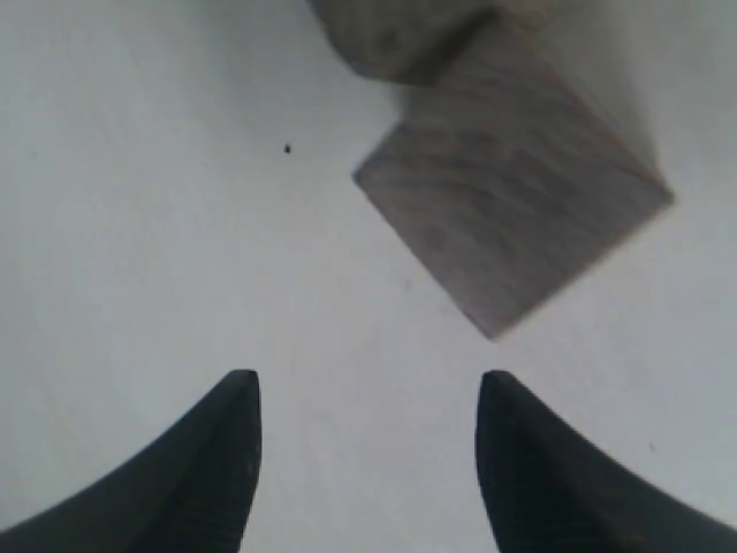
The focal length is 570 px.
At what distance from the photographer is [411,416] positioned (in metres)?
0.166

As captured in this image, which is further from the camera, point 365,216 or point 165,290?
point 165,290

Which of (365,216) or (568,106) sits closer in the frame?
(568,106)

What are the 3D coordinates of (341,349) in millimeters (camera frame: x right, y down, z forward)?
(-8, 28, 170)

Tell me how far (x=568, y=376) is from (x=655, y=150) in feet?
0.189

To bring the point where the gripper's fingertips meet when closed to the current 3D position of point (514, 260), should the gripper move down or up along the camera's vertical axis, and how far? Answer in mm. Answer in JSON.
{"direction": "up", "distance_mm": 33}

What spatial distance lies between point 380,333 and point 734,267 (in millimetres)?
87

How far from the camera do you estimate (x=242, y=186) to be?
171mm

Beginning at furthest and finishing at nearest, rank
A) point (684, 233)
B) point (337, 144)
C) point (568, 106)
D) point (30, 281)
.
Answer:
point (30, 281) → point (337, 144) → point (684, 233) → point (568, 106)

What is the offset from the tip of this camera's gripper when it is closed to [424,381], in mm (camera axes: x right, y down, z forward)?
(15, 2, 41)

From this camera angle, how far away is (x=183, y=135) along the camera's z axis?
6.92 inches

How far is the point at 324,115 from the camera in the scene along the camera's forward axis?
6.06 inches

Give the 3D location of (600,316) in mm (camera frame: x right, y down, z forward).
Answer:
(56, 15, 136)

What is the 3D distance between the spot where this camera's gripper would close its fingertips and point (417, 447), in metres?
0.054

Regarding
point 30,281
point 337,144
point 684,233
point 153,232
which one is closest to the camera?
point 684,233

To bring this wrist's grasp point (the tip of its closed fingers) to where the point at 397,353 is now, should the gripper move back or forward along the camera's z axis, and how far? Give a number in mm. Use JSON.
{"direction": "forward", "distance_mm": 42}

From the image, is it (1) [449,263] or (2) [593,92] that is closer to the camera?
(1) [449,263]

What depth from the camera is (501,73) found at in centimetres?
9.3

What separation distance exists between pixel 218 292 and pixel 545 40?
0.121 m

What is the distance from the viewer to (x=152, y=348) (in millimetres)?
205

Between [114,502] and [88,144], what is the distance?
6.05 inches

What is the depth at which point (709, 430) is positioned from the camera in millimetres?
131

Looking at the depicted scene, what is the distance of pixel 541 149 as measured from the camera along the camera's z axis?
0.306ft

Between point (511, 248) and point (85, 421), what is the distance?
203 mm

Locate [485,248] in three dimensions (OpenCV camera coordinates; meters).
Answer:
(0.021, -0.001, 0.101)

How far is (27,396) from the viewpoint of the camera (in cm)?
24.4

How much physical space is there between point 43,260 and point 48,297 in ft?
0.049
